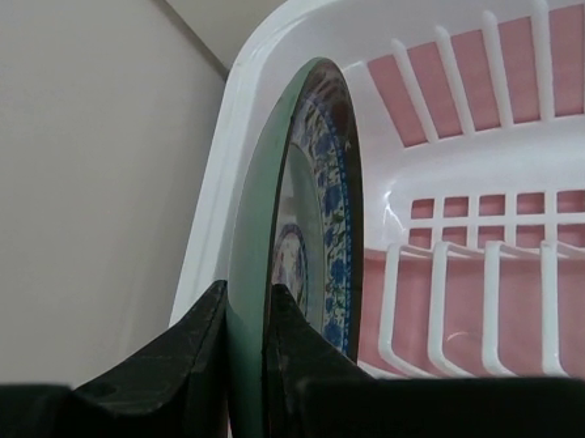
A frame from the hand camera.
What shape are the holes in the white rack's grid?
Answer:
Square
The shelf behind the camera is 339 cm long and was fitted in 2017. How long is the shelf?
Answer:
The shelf is 339 cm long.
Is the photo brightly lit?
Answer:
No, the lighting is fairly dim and soft.
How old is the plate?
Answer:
The photo can't show how old the plate is.
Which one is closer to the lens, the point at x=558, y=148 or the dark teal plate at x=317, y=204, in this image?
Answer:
dark teal plate at x=317, y=204
